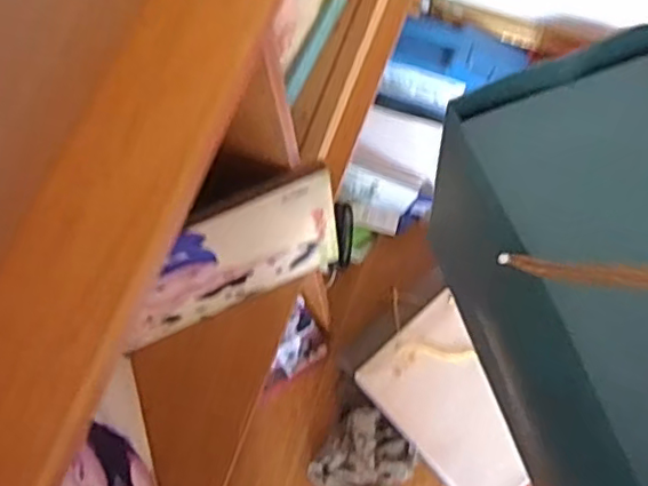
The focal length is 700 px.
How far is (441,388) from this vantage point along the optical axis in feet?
3.43

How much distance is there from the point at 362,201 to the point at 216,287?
1.577 ft

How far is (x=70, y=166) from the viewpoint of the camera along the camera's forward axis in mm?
359

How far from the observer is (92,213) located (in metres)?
0.35

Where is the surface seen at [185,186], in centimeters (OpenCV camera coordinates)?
(-7.0, -2.9, 36.1)

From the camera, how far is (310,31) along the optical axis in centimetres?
82.5

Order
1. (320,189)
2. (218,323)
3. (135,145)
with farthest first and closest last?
(218,323) → (320,189) → (135,145)

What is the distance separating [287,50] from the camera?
803 mm

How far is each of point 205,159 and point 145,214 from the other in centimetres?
4.4

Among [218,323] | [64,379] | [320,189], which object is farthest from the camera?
[218,323]

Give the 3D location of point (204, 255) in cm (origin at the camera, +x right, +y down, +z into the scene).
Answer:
(-10.9, 1.1, 64.6)

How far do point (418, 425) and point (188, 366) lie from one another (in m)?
0.43

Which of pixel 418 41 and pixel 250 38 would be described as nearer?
pixel 250 38

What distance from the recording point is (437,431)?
1.05 meters

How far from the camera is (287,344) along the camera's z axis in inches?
42.70

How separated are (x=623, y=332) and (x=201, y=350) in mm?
546

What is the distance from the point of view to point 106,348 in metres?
0.33

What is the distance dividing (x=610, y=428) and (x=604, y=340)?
40 millimetres

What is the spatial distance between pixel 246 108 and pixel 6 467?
0.31 meters

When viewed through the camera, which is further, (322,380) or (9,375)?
(322,380)

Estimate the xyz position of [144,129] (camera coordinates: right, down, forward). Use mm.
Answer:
(-92, -58, 362)

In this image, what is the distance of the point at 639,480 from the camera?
1.015ft

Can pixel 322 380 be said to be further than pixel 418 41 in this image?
Yes
